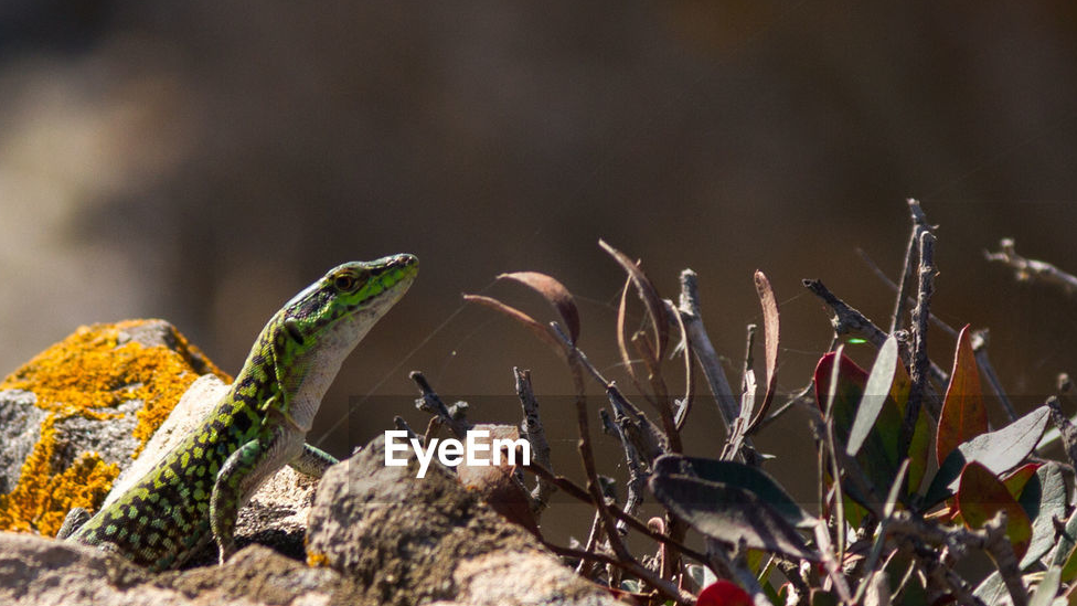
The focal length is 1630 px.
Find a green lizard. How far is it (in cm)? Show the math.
Location: (248, 424)
Endpoints: (130, 557), (404, 255)
Apparent size = sqrt((404 - 130)^2 + (557 - 255)^2) = 408 px
True size ≈ 7.0 cm
Distance = focal length * true size / apparent size = 1630 * 7.0 / 408 = 28.0 cm
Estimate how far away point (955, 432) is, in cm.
18.7
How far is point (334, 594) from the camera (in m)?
0.181
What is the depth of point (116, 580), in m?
0.184
